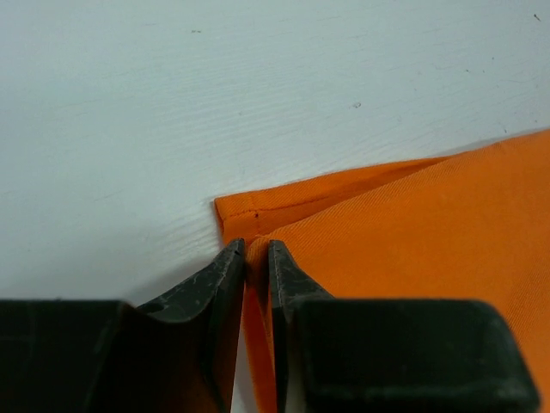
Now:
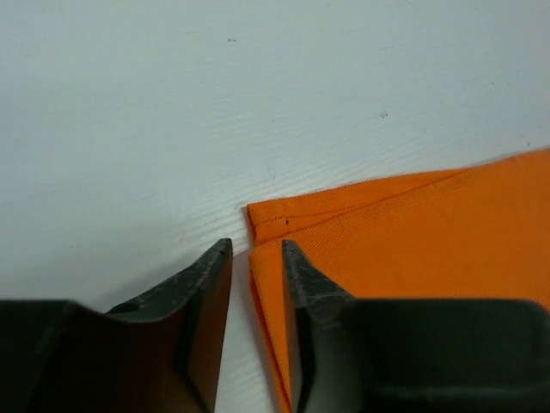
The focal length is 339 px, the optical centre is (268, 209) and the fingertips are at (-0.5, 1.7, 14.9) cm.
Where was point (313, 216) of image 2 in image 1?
[284, 208]
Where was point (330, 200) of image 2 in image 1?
[302, 192]
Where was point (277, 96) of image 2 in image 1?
[244, 88]
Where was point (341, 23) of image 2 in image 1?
[311, 12]
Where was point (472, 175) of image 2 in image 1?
[461, 160]
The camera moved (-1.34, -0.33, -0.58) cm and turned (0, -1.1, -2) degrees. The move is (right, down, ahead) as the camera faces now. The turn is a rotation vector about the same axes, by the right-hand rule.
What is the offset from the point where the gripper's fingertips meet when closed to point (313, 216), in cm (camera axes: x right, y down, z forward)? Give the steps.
In image 1: (284, 208)
Lens distortion: small
With the camera's turn undone = (284, 208) rotated by (0, 1.1, 2) degrees = (291, 209)
Shift in x = 291 − 313 = -22 px
Pixels from centre = 291 − 268 = 23 px
Depth = (focal length × move right − pixels from centre × move ahead) / shift = (339 × (-1.34) − 23 × (-0.58)) / (-22) = (-454.26 − (-13.34)) / (-22) = -440.92 / (-22) = 20.0 cm
Right of the camera = (x − centre x) × depth / focal length = (313 − 268) × 20.0 / 339 = 2.7 cm
Down from the camera = (y − centre y) × depth / focal length = (216 − 209) × 20.0 / 339 = 0.4 cm
Offset = (right, down, depth) − fingertips = (2.7, 0.4, 20.0) − (-0.5, 1.7, 14.9) = (3.2, -1.3, 5.1) cm
Between the fingers? no
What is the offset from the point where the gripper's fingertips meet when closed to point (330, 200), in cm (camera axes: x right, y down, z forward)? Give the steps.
In image 1: (302, 192)
Lens distortion: small
With the camera's turn undone = (302, 192) rotated by (0, 1.1, 2) degrees = (309, 193)
Shift in x = 309 − 330 = -21 px
Pixels from centre = 309 − 268 = 41 px
Depth = (focal length × move right − pixels from centre × move ahead) / shift = (339 × (-1.34) − 41 × (-0.58)) / (-21) = (-454.26 − (-23.78)) / (-21) = -430.48 / (-21) = 20.5 cm
Right of the camera = (x − centre x) × depth / focal length = (330 − 268) × 20.5 / 339 = 3.7 cm
Down from the camera = (y − centre y) × depth / focal length = (200 − 209) × 20.5 / 339 = -0.5 cm
Offset = (right, down, depth) − fingertips = (3.7, -0.5, 20.5) − (-0.5, 1.7, 14.9) = (4.2, -2.2, 5.6) cm
Between the fingers? no
